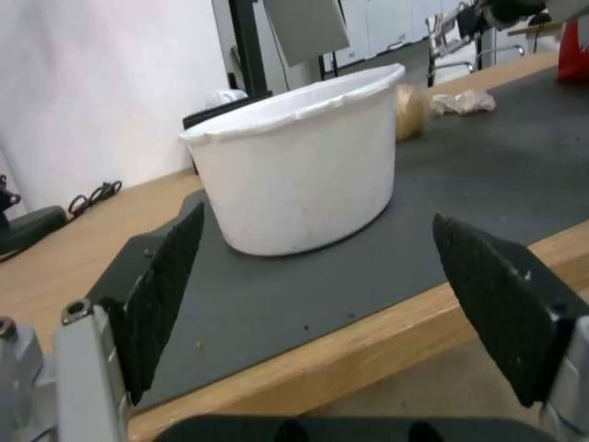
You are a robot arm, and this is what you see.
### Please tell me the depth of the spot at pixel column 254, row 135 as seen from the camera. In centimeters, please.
Looking through the camera, the spot at pixel column 254, row 135 is about 21.9 cm away.

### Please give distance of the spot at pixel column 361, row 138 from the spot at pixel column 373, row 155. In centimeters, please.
Measured point to point, the spot at pixel column 361, row 138 and the spot at pixel column 373, row 155 are 2.1 cm apart.

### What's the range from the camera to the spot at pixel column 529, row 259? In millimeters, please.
The camera sees the spot at pixel column 529, row 259 at a depth of 87 mm.

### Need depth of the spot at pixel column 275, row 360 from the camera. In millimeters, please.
The range from the camera to the spot at pixel column 275, row 360 is 187 mm.

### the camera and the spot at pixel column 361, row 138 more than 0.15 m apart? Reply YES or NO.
YES

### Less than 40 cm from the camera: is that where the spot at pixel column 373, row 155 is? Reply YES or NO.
YES

